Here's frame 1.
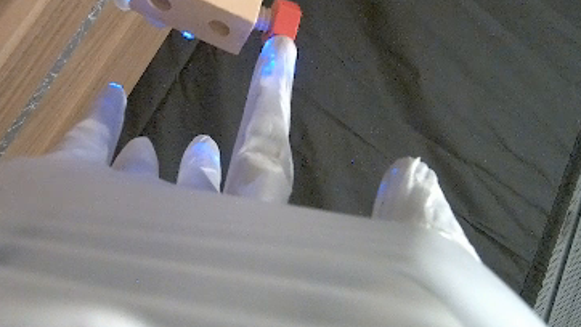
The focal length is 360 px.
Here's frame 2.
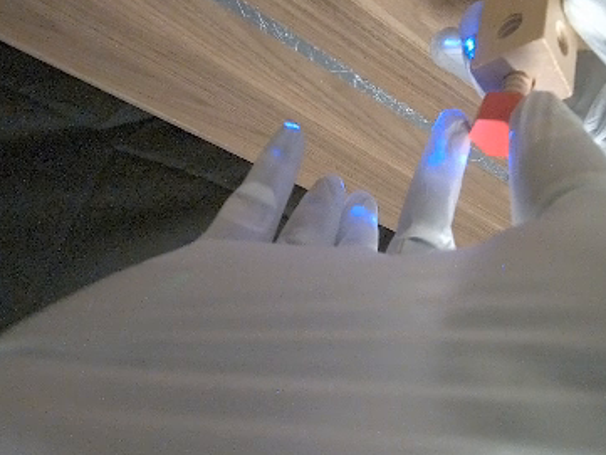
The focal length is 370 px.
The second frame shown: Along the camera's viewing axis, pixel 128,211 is 20.7 inches out.
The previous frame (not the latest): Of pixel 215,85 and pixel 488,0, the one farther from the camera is pixel 488,0.
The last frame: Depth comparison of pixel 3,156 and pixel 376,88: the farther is pixel 3,156.
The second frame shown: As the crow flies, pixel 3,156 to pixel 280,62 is 13.3 inches.
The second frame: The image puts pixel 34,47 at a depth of 19.9 inches.
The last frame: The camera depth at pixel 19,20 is 18.4 inches.
